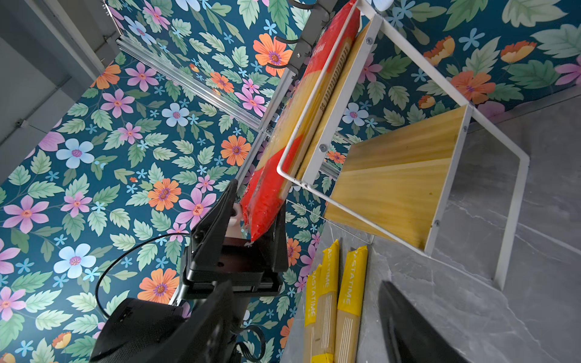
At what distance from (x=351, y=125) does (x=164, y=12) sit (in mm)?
599

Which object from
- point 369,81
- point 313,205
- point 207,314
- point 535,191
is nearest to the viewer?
point 207,314

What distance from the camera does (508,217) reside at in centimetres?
31.8

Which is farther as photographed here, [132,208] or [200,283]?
[132,208]

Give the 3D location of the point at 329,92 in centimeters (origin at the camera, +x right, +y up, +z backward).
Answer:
(2.8, 8.4, -22.0)

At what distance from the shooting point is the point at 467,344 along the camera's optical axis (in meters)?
0.295

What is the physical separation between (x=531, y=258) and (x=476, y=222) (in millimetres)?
86

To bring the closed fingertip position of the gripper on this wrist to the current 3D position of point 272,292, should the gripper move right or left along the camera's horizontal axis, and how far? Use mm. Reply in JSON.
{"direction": "left", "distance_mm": 32}

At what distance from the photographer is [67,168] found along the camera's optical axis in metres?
0.622

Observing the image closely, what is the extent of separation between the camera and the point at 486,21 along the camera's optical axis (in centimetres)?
31.6

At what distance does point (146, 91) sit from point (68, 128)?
0.244 meters

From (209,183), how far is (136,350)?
62.1 centimetres

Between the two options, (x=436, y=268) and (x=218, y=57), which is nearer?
(x=436, y=268)

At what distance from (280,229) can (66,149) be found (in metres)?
0.828

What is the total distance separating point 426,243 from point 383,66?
36.4 centimetres

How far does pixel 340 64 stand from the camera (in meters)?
0.227

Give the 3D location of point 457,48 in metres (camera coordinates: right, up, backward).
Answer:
(0.273, 0.212, -0.361)

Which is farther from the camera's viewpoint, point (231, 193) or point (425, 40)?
point (425, 40)

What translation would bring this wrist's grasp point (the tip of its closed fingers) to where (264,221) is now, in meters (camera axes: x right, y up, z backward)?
(-0.038, 0.007, -0.110)

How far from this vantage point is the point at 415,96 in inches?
18.73

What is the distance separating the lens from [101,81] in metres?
0.692

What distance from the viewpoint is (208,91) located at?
2.581ft

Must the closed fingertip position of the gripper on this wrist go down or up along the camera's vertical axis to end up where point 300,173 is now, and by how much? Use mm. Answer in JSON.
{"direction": "up", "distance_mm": 52}

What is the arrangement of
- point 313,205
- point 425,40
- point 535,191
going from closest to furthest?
point 535,191
point 425,40
point 313,205

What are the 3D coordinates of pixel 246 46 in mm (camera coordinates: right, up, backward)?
(-150, 317, -533)

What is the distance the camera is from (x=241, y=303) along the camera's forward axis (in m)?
0.213

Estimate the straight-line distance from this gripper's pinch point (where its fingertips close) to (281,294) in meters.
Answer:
0.811
